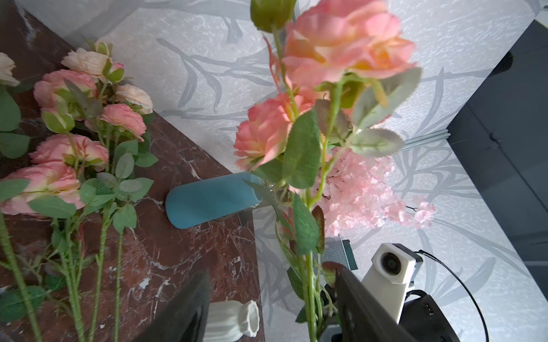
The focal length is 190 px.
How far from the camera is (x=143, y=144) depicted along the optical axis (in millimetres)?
356

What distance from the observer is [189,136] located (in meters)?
0.620

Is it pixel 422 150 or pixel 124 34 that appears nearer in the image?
pixel 124 34

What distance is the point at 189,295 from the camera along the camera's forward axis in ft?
0.247

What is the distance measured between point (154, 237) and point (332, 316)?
14.90 inches

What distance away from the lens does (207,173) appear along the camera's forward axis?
0.655m

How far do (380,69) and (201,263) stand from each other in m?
0.566

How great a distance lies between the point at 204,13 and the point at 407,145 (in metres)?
0.939

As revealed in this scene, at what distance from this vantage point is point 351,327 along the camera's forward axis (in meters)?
0.079

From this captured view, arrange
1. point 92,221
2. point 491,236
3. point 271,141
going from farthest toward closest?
point 491,236, point 92,221, point 271,141

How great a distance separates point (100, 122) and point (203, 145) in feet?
1.208

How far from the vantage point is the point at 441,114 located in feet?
2.488

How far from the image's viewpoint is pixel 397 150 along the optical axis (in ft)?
0.391

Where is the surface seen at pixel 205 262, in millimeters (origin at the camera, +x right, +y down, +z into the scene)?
(-188, 242, 533)

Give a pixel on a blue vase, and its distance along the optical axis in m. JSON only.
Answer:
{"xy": [207, 201], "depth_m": 0.420}

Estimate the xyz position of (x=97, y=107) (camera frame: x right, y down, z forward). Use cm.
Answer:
(-26.3, -8.8, 28.6)

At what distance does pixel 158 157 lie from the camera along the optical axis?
0.467 meters

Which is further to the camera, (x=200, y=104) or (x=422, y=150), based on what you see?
(x=422, y=150)
